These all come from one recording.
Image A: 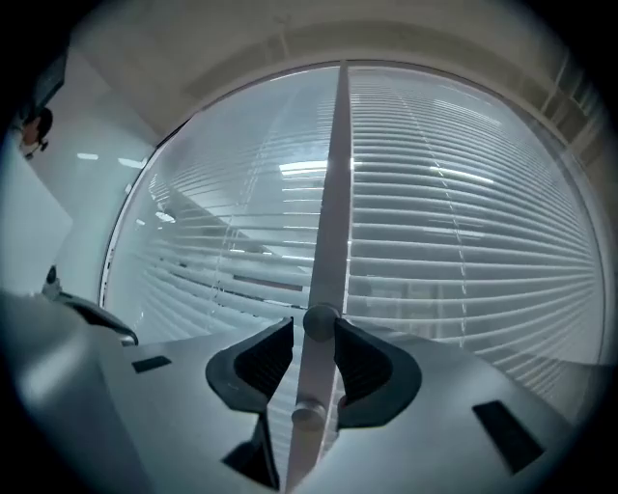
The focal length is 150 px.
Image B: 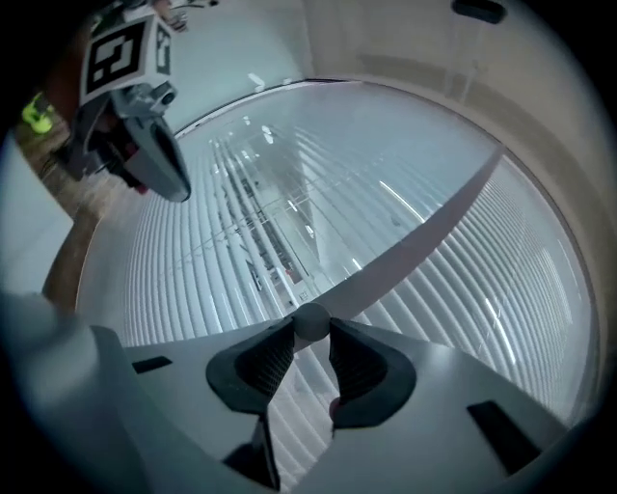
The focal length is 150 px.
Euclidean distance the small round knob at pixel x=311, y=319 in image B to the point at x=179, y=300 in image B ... 18.9 centimeters
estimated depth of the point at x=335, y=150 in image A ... 17.7 centimeters
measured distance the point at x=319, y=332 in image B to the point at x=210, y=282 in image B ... 15.3 centimeters
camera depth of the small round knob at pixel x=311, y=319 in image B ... 11.0 centimeters
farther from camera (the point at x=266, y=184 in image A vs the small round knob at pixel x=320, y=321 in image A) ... the point at x=266, y=184 in image A
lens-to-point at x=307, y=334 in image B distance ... 10.9 centimeters
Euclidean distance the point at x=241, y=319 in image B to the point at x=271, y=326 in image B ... 7.3 centimeters
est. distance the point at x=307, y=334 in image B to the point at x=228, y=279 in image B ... 12.2 centimeters
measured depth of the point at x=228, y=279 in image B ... 16.9 centimeters
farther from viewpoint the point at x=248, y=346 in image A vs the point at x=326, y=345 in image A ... the point at x=326, y=345 in image A
